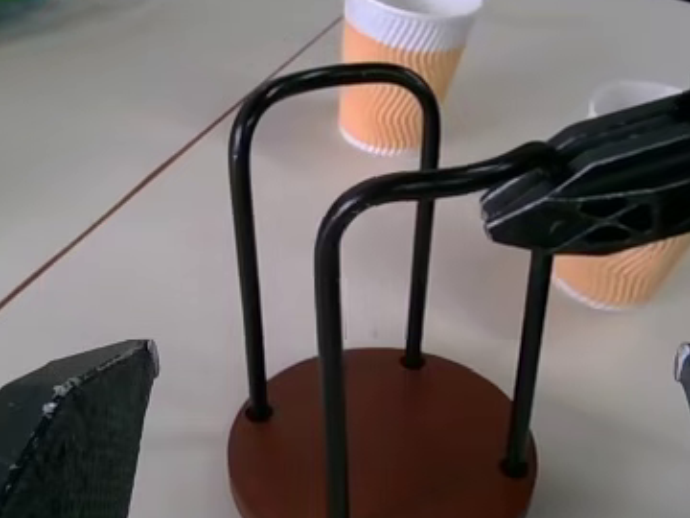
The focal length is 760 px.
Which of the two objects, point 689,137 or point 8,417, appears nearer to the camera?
point 8,417

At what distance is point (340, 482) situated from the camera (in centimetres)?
20.3

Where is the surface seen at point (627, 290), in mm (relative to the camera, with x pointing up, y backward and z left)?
(-14, -319, -120)

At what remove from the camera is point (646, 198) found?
0.16 m

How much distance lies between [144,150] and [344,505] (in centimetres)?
21.9

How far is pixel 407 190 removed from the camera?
164mm

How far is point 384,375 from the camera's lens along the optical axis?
26.1 centimetres

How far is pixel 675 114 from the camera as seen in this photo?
17.4 cm

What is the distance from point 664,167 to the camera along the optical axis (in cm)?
16.4

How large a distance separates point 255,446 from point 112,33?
300mm

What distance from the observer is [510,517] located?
0.23m

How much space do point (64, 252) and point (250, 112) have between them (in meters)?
0.14

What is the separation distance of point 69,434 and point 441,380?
7.91 inches

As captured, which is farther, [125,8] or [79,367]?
[125,8]

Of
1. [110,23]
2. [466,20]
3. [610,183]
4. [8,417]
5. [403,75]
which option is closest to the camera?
[8,417]

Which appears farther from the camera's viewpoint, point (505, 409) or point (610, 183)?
point (505, 409)

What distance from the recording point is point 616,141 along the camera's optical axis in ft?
0.56

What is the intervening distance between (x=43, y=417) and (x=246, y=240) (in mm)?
152

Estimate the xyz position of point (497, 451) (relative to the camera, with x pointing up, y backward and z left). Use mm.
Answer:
(-63, -243, -50)

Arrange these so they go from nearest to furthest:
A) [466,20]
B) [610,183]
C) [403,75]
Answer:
1. [610,183]
2. [403,75]
3. [466,20]

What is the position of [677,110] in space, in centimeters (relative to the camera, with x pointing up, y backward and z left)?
(3.4, -17.4, -7.6)

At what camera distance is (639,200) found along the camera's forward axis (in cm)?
16.5

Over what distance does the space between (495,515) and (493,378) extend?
6.6 centimetres
